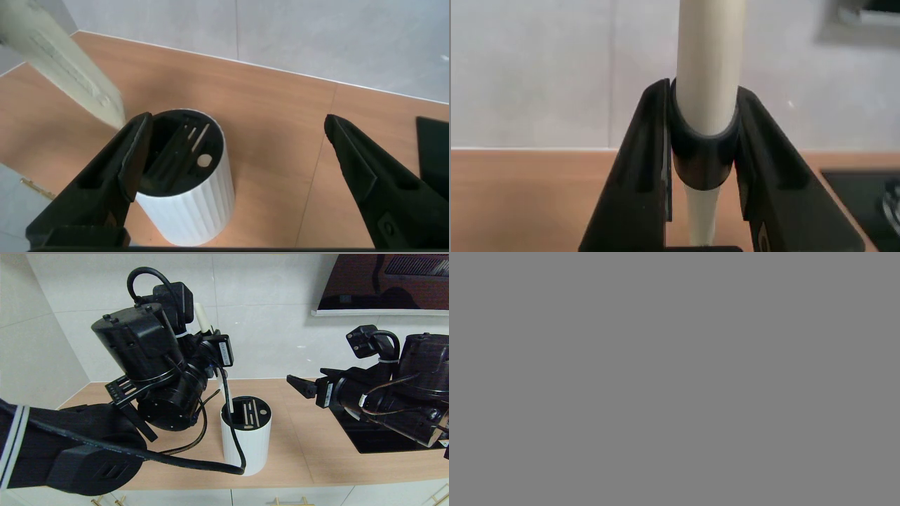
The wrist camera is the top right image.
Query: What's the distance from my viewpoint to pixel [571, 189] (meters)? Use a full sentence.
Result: Measured from the camera, pixel [571, 189] is 0.619 meters away.
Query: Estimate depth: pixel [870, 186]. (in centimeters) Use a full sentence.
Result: The range from the camera to pixel [870, 186] is 77.5 centimeters.
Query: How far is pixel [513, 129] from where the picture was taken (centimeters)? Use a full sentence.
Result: Along the camera's viewing axis, pixel [513, 129] is 70.5 centimeters out.
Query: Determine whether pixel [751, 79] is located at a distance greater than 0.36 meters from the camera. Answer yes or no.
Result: yes
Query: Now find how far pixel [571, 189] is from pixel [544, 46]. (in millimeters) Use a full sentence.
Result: The distance from pixel [544, 46] to pixel [571, 189] is 273 millimeters.
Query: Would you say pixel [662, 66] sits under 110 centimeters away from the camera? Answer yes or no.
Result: yes
